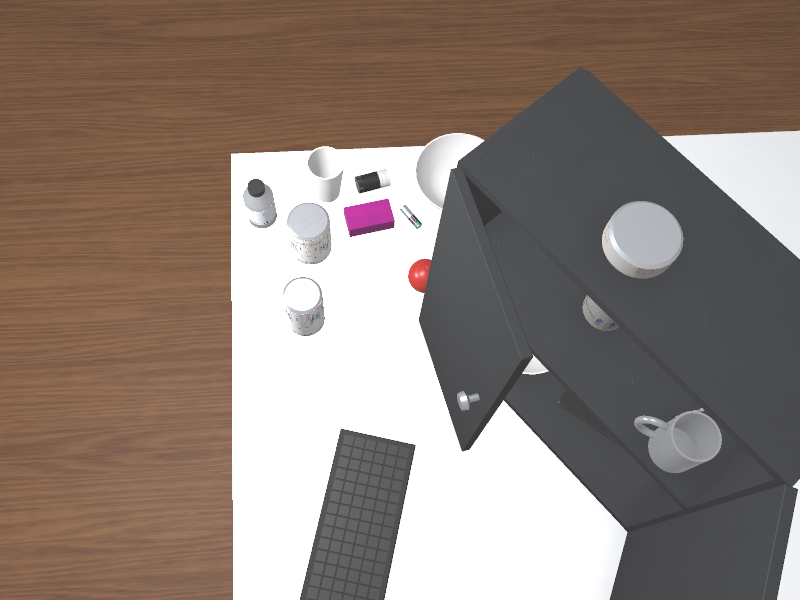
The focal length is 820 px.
Q: Which sits in front relative to the camera, the cup at pixel (325, 167) or the mug at pixel (688, 438)?
(a) the mug
(b) the cup
A: a
Q: Which object has the greater depth, the battery at pixel (372, 181) or the spot at (180, 459)?
(a) the battery at pixel (372, 181)
(b) the spot at (180, 459)
A: b
Q: i need the depth for the can at pixel (304, 306)
(a) 134 centimeters
(b) 247 centimeters
(c) 457 centimeters
(d) 73 centimeters
A: a
Q: Which of these is closer to the viewer: the spot at (307, 145) or the spot at (359, 536)?
(a) the spot at (307, 145)
(b) the spot at (359, 536)
A: b
Q: Please tell me the depth of the spot at (46, 223) as seen from the camera.
(a) 829 centimeters
(b) 243 centimeters
(c) 449 centimeters
A: b
